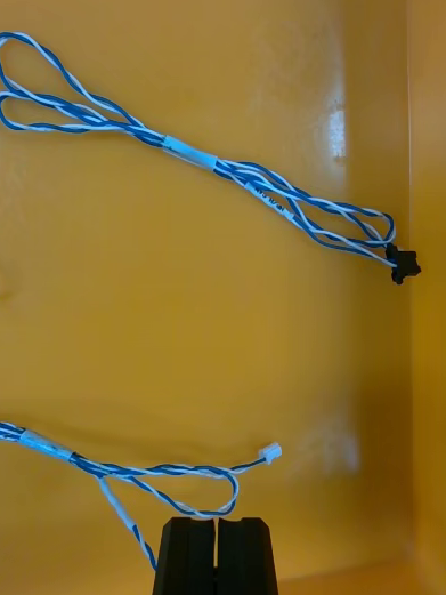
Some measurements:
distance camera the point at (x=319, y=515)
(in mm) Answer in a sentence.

The range from the camera to the point at (x=319, y=515) is 190 mm.

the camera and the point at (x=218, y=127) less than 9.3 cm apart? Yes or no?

no

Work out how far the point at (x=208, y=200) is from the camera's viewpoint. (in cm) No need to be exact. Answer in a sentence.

The point at (x=208, y=200) lies at roughly 16 cm from the camera.

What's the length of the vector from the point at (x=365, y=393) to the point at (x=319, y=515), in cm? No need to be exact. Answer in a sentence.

The Euclidean distance from the point at (x=365, y=393) to the point at (x=319, y=515) measures 6 cm.

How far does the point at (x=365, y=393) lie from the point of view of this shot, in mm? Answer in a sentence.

The point at (x=365, y=393) sits 183 mm from the camera.

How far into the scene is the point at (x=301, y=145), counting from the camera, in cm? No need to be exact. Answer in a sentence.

Relative to the camera, the point at (x=301, y=145) sits at a depth of 16 cm.

